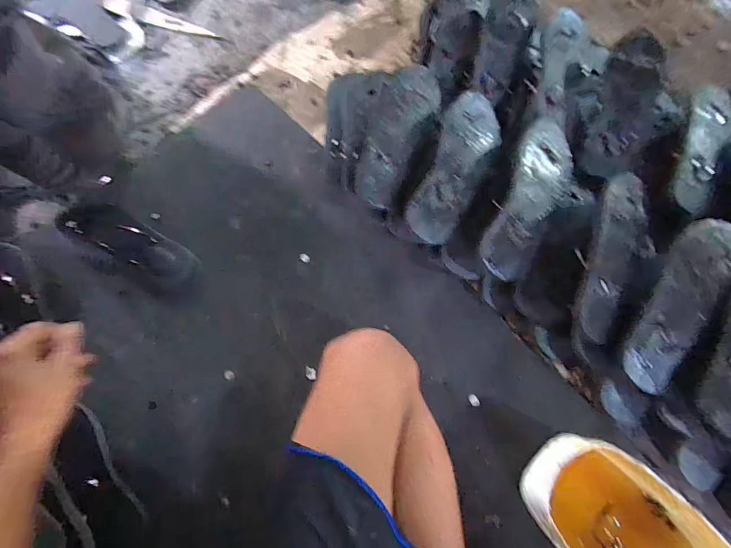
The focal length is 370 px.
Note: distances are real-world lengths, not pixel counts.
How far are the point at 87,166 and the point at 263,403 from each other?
1.842 ft

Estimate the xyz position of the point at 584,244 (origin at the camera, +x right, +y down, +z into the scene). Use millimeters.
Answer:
(289, -38, 493)

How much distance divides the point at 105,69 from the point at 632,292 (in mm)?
1032

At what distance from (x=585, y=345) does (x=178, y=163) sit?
723mm

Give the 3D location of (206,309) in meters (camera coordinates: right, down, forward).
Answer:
(-0.243, 0.054, 0.569)

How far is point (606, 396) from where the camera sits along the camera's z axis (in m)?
0.495

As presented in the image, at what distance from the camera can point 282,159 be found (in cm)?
66.7

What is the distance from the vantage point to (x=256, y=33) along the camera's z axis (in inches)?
31.37

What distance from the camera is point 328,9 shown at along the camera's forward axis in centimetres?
78.6

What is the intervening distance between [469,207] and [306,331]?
0.994 feet

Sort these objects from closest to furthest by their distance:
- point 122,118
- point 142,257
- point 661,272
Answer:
point 661,272
point 142,257
point 122,118

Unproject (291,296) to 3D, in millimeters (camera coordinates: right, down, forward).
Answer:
(-114, 35, 579)

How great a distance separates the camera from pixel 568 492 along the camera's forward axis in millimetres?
427

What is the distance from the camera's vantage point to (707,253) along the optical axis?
46.7 centimetres

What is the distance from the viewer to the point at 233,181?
2.155ft

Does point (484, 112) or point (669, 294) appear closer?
point (669, 294)

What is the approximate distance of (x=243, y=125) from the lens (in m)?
0.702

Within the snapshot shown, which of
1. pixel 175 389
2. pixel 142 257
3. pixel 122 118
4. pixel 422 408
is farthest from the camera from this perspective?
pixel 122 118

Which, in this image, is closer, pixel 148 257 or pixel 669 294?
pixel 669 294

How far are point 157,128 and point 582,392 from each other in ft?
2.830

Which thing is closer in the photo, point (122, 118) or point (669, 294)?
point (669, 294)

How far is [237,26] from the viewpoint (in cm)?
80.2

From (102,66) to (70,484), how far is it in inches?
30.65
